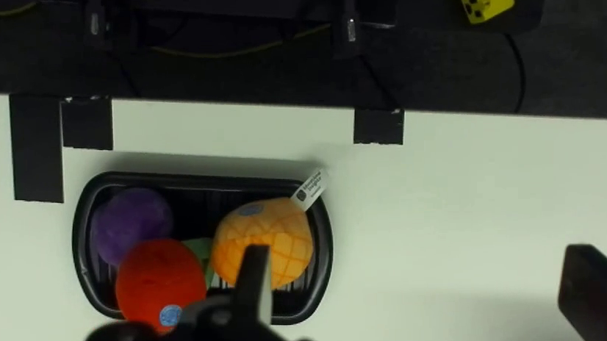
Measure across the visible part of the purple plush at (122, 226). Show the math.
Actual span ≈ 7.9 cm
Endpoints: (93, 243), (165, 201)
Span in the image = √((165 - 93)² + (243 - 201)²) = 83 px
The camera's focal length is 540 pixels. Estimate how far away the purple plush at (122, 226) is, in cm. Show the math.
Distance from the camera = focal length · actual span / span in the image = 540 · 7.9 / 83 = 51.4 cm
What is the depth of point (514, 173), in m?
0.552
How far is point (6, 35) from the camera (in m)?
1.277
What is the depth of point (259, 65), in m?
1.298
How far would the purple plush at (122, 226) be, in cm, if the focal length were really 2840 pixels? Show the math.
Distance from the camera = focal length · actual span / span in the image = 2840 · 7.9 / 83 = 270.3 cm
